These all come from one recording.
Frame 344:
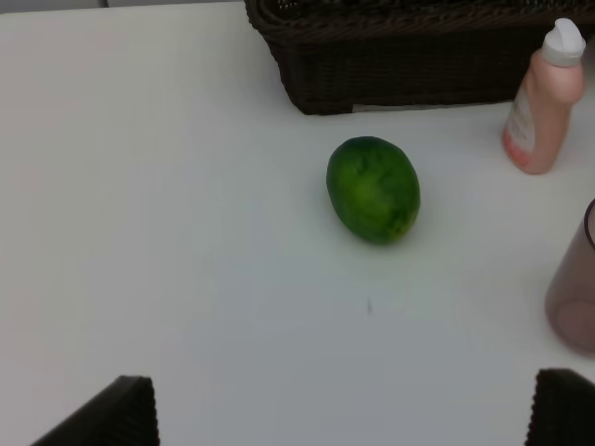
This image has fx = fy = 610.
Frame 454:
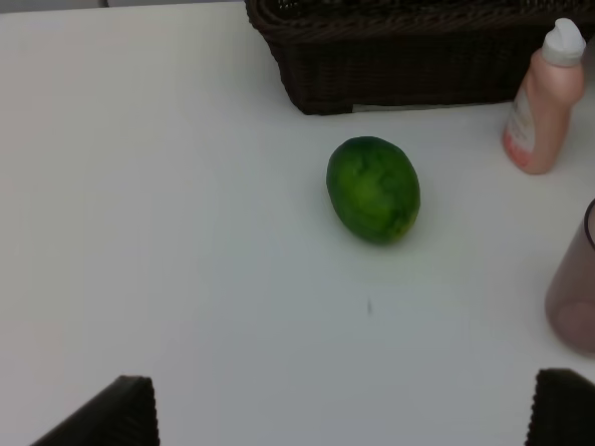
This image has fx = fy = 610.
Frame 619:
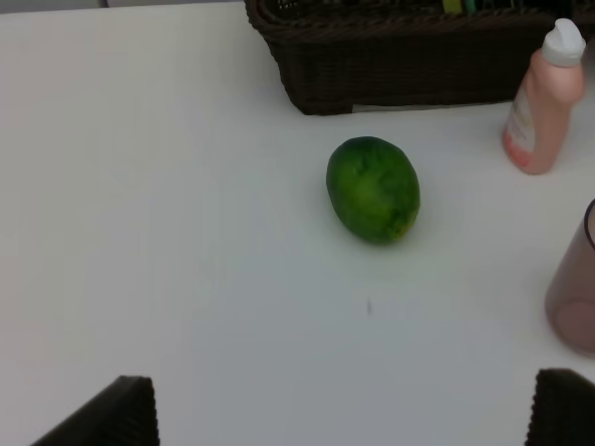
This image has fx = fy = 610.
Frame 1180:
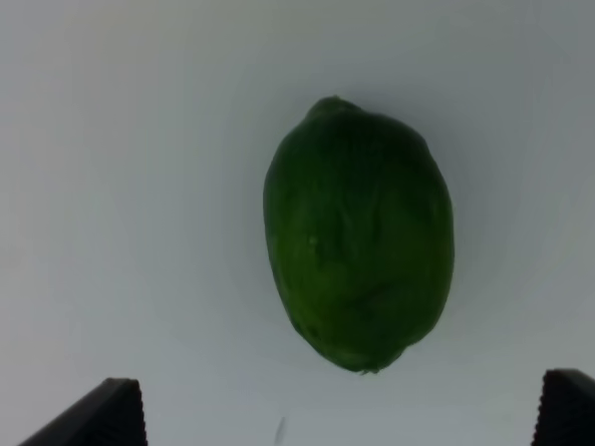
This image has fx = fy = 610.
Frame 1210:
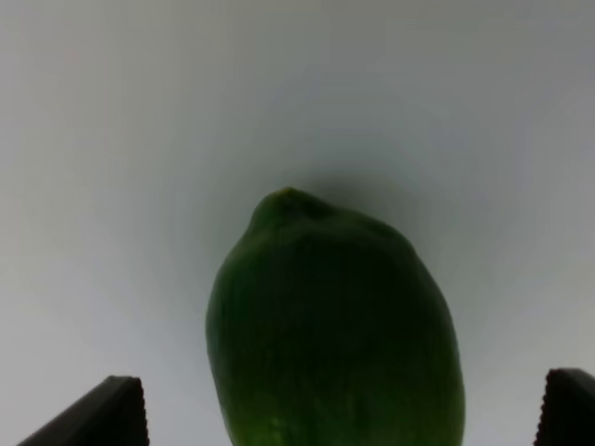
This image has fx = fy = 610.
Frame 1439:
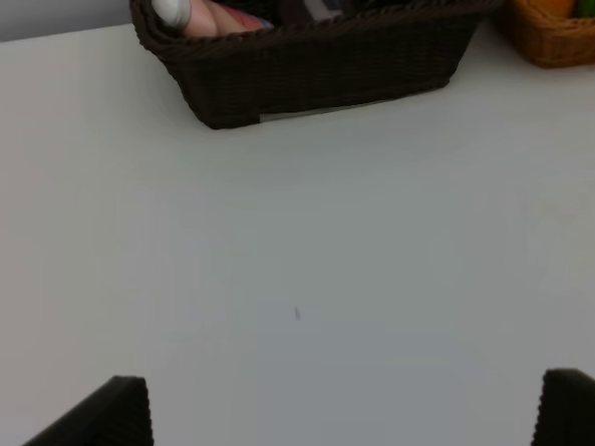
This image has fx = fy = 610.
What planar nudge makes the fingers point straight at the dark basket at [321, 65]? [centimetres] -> 0.5 left, 1.5 up
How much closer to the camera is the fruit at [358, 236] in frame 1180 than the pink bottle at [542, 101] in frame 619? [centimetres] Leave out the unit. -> 27.9
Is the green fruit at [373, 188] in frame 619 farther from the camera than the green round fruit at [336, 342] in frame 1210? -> Yes
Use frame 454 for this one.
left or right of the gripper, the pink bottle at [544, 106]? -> right
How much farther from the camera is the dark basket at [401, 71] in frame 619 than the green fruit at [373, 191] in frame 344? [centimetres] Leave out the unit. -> 7.5
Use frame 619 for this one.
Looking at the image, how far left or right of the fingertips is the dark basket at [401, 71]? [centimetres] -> 6.0 right
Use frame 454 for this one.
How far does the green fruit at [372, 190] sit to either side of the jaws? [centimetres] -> 3.0 right
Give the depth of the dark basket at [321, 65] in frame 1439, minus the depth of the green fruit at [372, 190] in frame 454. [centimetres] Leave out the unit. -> 7.1
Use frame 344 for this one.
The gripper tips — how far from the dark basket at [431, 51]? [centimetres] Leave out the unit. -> 40.6
